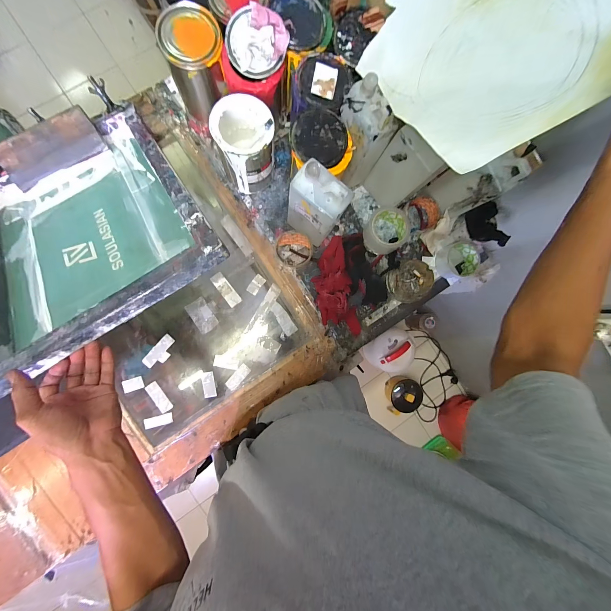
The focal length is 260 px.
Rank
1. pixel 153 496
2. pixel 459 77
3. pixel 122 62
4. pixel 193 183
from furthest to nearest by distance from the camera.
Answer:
pixel 122 62 → pixel 193 183 → pixel 459 77 → pixel 153 496

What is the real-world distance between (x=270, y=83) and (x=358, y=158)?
203mm

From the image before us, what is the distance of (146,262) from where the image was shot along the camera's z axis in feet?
1.33

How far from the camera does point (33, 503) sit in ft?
1.72

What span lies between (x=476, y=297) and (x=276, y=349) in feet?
3.84

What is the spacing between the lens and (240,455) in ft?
1.22

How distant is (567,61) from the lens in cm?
35.3

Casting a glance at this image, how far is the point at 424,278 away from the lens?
0.62 metres

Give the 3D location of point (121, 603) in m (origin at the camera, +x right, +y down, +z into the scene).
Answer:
(-0.208, 0.337, 0.295)

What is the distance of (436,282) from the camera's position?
2.130 feet

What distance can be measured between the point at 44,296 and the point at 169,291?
0.22 metres

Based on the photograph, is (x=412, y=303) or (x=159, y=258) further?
(x=412, y=303)

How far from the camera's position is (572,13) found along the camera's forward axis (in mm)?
350

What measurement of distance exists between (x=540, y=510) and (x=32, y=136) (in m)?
0.87

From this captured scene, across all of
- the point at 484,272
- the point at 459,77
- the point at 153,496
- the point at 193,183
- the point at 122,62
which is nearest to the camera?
the point at 153,496

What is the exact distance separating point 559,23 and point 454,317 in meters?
1.26

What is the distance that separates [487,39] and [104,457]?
793 millimetres

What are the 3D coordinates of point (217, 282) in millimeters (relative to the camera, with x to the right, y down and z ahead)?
(-200, -52, 592)

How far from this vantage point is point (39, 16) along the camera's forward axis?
1.25m

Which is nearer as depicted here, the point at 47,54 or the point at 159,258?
the point at 159,258

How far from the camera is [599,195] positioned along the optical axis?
28.6cm

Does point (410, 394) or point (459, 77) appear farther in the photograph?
point (410, 394)

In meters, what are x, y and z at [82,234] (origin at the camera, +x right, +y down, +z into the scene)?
(-0.381, -0.122, 0.447)
